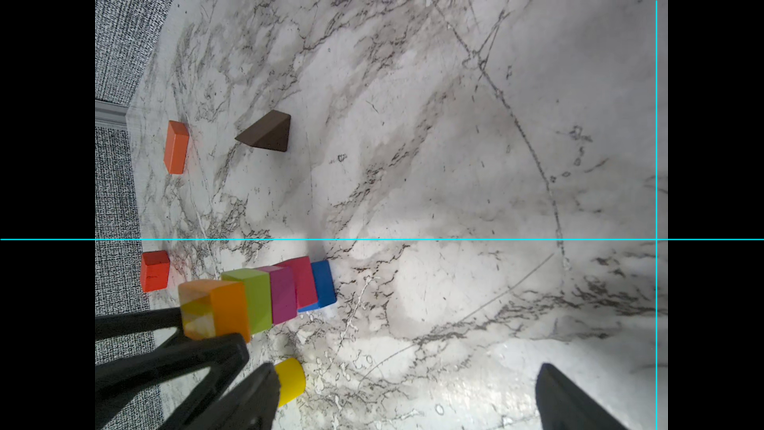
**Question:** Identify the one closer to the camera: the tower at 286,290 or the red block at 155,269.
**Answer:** Pretty sure it's the tower.

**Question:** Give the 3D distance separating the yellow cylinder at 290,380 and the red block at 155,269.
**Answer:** That's roughly 39.0cm.

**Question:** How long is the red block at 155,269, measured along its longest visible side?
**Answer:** Approximately 6.6cm.

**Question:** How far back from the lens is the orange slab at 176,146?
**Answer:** Around 34.6cm.

